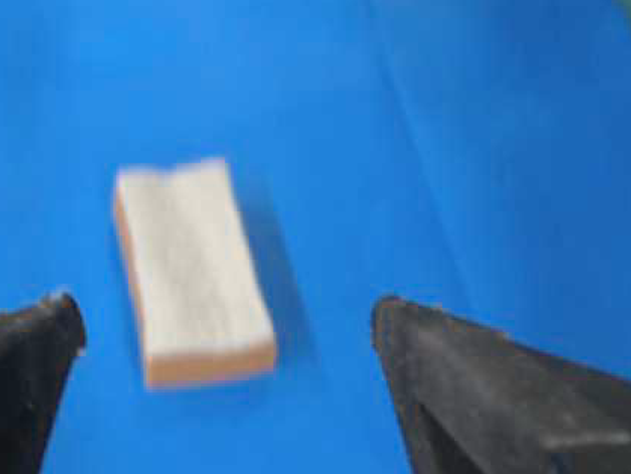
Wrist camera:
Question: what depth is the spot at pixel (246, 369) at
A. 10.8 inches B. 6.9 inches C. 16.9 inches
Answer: C

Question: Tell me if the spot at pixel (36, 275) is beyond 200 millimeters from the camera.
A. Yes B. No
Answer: A

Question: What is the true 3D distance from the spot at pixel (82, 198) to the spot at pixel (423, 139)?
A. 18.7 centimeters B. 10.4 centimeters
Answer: A

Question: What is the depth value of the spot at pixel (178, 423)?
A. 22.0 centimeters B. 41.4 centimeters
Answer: B

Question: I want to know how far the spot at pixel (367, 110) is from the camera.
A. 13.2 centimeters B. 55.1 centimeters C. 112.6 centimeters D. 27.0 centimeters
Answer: B

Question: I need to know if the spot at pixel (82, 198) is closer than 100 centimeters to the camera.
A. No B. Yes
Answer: B

